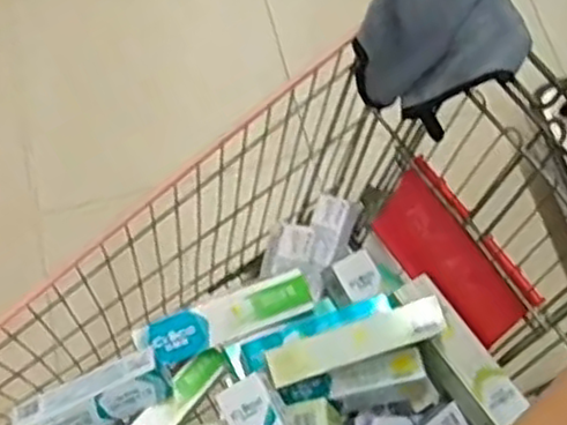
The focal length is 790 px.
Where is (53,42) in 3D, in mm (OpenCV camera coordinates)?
(-522, -387, 1798)

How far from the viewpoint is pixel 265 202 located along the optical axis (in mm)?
987

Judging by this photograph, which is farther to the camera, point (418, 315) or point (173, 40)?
point (173, 40)

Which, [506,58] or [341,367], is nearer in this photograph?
[506,58]

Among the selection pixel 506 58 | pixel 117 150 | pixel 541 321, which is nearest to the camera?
pixel 506 58

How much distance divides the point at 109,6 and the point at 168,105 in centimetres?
29.7

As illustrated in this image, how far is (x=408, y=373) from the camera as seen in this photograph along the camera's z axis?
0.909 metres

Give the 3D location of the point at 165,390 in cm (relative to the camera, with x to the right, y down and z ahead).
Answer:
(-14.4, 21.7, 96.5)

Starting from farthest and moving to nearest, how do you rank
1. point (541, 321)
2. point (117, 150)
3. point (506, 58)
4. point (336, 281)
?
1. point (117, 150)
2. point (336, 281)
3. point (541, 321)
4. point (506, 58)

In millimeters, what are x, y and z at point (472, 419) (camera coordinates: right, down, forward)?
(220, 241, 919)

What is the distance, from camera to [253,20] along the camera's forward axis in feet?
5.742

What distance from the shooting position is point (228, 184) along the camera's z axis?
0.896 metres

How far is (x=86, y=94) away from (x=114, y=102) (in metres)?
0.070

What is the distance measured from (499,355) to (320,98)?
0.373 m

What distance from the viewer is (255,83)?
1716 millimetres

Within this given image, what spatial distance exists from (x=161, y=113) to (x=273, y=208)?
78.9 cm

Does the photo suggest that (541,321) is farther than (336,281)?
No

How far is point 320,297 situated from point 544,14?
3.233ft

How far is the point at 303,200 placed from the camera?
1.042 meters

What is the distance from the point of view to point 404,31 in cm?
79.5

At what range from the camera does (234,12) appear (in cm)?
175.8

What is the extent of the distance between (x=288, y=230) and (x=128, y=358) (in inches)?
10.14

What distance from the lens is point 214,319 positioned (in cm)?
98.7
